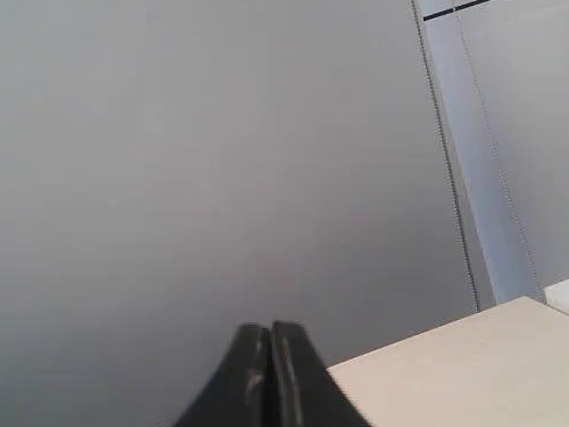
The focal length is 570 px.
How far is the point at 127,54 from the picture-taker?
812 mm

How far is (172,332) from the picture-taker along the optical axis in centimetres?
89.9

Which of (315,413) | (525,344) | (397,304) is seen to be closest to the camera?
(315,413)

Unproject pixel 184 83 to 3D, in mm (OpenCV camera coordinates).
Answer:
(-146, -190, 835)

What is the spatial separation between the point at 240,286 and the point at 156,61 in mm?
365

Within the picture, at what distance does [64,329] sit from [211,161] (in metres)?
0.34

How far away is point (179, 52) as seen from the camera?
826 mm

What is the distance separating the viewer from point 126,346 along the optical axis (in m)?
0.89

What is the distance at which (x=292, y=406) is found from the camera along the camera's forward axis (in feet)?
0.28

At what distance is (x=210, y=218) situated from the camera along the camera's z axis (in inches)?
34.63

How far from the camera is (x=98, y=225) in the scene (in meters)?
0.85

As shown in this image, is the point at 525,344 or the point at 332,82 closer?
the point at 525,344

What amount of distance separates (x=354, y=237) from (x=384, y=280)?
0.09m

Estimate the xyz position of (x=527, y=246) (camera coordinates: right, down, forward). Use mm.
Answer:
(397, 53, 950)

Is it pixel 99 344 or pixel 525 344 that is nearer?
pixel 525 344

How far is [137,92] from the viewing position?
0.82 meters

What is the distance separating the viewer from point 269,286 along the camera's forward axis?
0.92 metres

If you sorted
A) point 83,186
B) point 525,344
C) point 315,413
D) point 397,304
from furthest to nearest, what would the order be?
point 397,304, point 83,186, point 525,344, point 315,413

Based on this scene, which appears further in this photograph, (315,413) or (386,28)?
(386,28)

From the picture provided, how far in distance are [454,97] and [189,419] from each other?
896mm

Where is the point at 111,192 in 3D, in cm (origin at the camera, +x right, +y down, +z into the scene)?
(-25.6, -3.1, 84.2)

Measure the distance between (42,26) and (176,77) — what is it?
0.620 ft

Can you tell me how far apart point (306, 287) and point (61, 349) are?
390 millimetres
